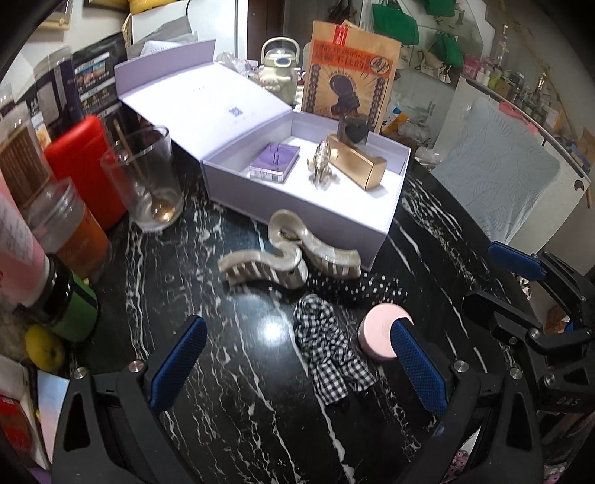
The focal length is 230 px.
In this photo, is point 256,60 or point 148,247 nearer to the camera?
point 148,247

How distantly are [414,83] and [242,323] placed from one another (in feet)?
8.380

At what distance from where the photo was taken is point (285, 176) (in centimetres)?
31.1

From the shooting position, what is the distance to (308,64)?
0.936 feet

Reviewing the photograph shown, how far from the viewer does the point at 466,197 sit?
0.664m

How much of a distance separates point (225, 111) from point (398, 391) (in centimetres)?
40.9

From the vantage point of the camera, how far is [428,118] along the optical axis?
1.677 m

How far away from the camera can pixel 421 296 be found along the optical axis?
221 millimetres

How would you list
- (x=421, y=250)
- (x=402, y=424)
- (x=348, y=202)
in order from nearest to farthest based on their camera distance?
1. (x=402, y=424)
2. (x=421, y=250)
3. (x=348, y=202)

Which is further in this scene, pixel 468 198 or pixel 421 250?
pixel 468 198

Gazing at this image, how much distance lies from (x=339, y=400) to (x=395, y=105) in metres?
2.258

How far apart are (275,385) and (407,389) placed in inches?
4.71

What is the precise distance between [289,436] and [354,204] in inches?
10.80

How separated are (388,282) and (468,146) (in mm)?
826

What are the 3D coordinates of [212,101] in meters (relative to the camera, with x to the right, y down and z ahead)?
(-0.131, -0.234, 0.281)

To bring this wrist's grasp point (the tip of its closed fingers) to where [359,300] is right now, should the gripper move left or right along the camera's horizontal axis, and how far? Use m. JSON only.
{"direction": "right", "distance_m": 0.057}

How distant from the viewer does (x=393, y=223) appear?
0.931 ft

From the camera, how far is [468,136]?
60.5 cm

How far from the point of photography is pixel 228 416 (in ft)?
0.472

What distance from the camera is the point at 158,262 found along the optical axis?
22.3 cm

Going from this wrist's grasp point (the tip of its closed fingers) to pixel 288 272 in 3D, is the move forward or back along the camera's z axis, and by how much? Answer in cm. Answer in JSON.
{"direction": "forward", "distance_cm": 5.2}

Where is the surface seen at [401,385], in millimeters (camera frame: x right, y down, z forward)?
(95, 121, 165)

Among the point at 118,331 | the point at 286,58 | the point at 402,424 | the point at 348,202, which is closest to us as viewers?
the point at 402,424

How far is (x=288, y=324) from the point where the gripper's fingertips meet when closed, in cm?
7.4

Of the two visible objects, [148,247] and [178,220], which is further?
[178,220]

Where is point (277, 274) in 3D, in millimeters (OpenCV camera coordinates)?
(-17, 19, 193)

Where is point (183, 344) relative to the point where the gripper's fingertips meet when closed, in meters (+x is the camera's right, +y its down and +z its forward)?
(-0.048, 0.005, -0.047)
